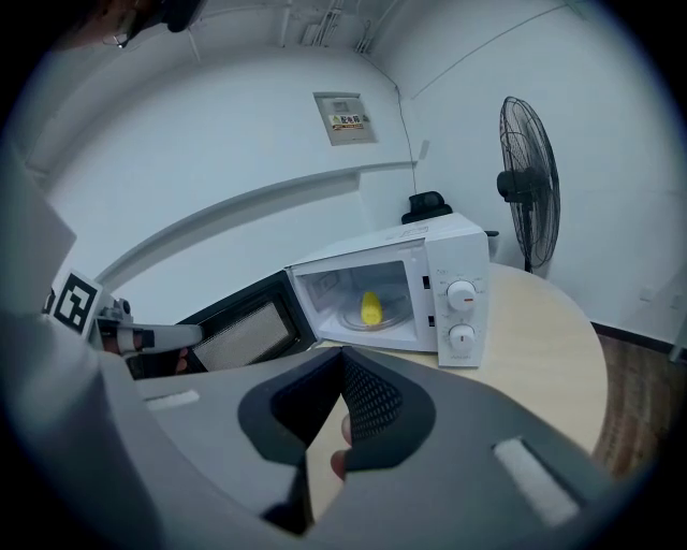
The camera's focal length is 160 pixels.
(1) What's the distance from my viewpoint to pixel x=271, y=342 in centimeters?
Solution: 38.0
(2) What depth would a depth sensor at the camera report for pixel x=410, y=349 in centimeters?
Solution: 31.8
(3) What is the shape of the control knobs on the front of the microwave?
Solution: They are round.
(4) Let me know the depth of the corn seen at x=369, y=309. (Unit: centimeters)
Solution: 37.5
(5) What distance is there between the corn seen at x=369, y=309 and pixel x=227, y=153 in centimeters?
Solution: 130.0
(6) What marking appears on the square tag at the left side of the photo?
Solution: The tag bears a black-and-white, blocky coded pattern.
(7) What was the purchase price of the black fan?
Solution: The photo cannot show its price.
